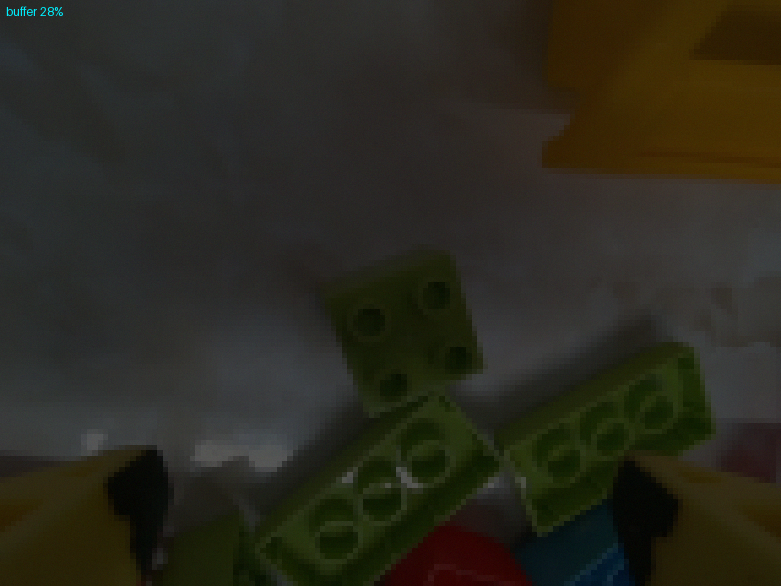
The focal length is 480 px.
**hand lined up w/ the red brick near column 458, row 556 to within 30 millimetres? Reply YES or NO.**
NO.

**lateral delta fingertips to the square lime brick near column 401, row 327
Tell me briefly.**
I'd say 3 millimetres to the right.

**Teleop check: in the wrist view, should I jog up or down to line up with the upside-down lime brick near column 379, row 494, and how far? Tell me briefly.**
About 36 millimetres down.

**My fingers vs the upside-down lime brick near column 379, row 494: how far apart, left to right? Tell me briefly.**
It comes to 2 millimetres to the left.

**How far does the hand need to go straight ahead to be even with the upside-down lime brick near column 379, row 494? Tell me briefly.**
Around 26 millimetres to go.

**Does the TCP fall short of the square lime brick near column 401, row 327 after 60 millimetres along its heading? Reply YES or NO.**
NO.

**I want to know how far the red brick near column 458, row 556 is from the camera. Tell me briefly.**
129 millimetres.

